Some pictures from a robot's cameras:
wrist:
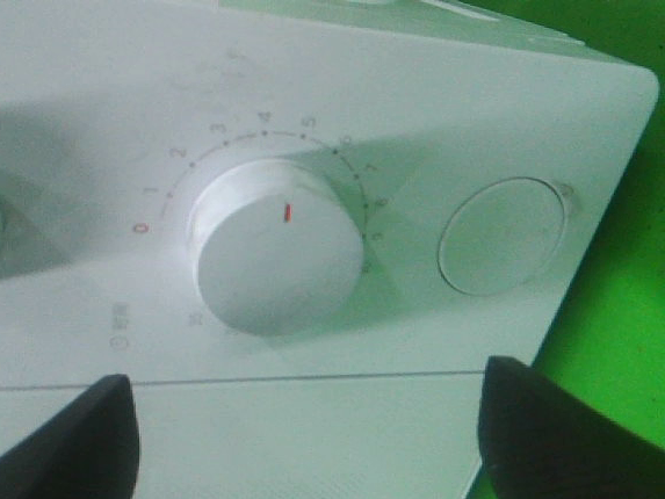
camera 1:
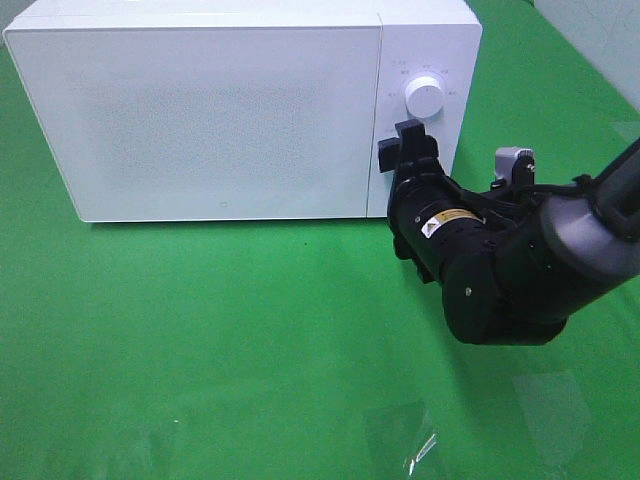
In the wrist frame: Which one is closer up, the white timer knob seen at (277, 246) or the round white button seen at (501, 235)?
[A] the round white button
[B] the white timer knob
[B] the white timer knob
